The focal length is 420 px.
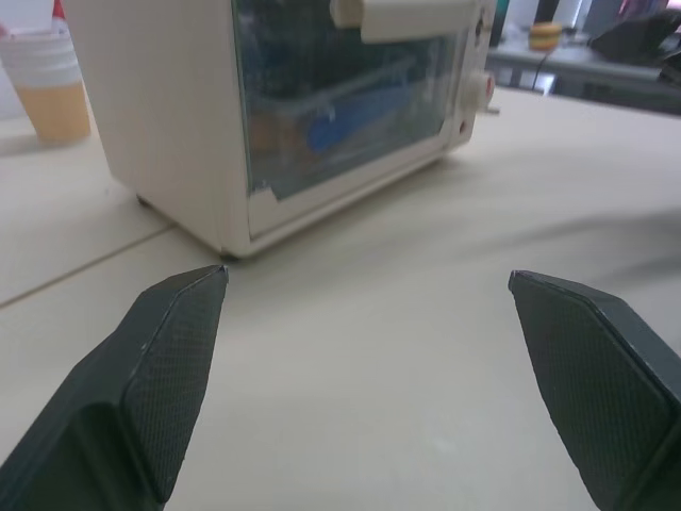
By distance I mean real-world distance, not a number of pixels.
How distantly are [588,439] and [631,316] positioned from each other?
22 mm

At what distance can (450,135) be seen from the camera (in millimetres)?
420

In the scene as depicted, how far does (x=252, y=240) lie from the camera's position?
0.27 meters

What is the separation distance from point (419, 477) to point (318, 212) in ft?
0.64

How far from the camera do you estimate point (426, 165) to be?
0.45 m

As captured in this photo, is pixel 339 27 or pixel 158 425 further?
pixel 339 27

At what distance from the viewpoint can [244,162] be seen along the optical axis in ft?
0.79

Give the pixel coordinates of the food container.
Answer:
(358,112)

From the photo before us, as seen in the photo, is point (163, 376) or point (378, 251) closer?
point (163, 376)

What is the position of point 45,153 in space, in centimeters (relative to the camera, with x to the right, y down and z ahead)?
(-32.0, -11.2, 44.9)

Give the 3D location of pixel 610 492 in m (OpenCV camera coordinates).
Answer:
(0.044, 0.038, 0.067)

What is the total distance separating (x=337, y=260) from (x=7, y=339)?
0.667ft

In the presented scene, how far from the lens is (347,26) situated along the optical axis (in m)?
0.25

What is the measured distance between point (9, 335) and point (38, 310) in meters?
0.02

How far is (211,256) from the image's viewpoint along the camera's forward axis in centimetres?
30.1

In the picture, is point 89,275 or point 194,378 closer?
point 194,378

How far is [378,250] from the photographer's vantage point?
0.31m

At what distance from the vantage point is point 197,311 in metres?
0.08
